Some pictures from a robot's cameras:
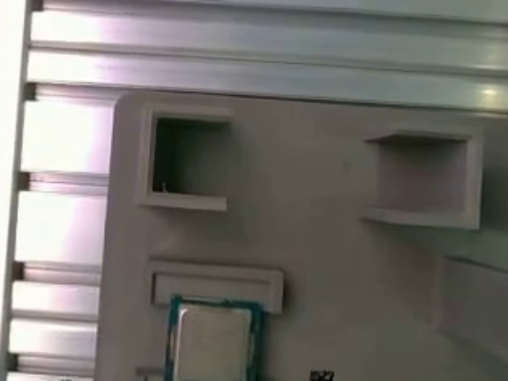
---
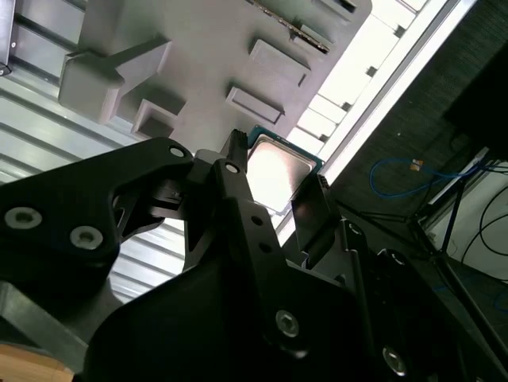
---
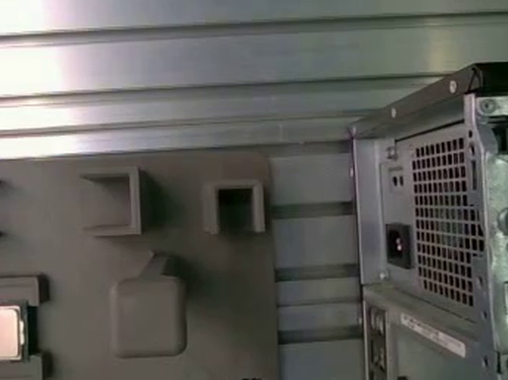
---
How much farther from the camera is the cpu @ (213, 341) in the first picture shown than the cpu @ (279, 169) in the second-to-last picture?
0.114 m
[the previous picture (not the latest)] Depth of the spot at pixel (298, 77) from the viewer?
0.293 m
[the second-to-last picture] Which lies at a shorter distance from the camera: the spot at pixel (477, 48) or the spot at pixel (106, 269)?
the spot at pixel (106, 269)
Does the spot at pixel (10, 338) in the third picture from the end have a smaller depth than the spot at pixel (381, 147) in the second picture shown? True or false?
true
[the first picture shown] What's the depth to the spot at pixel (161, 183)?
0.262 m
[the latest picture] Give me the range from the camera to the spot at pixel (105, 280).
0.358 m
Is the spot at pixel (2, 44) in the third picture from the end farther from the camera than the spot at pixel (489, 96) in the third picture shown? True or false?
true
